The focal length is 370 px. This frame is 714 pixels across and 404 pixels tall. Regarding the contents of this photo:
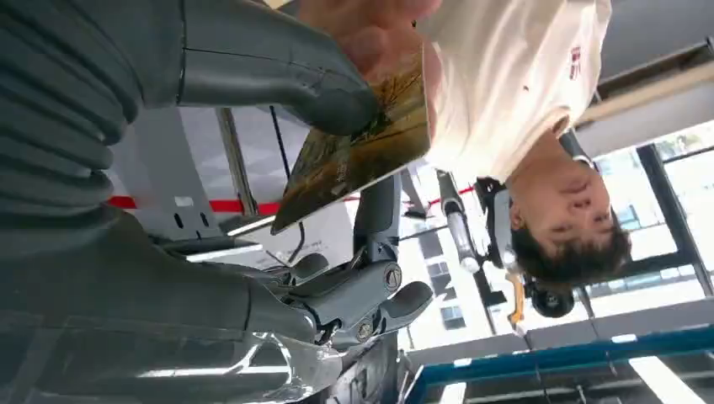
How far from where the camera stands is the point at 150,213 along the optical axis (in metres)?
1.110

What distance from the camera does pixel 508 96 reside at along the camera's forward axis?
0.692 m

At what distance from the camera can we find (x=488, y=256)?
1789 mm

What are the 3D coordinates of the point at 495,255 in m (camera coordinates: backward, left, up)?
(-1.743, -0.661, -0.244)

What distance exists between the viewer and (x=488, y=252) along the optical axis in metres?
1.798

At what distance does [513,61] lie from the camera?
668 millimetres

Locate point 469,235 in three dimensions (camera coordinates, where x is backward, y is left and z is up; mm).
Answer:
(-1825, -560, -154)

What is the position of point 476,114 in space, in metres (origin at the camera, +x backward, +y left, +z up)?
(-0.705, -0.230, 0.176)

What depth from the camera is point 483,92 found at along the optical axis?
0.687m

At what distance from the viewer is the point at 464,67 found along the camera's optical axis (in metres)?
0.677

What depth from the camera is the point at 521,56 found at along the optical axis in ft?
2.176

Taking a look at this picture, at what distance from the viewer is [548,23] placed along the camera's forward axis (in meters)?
0.642
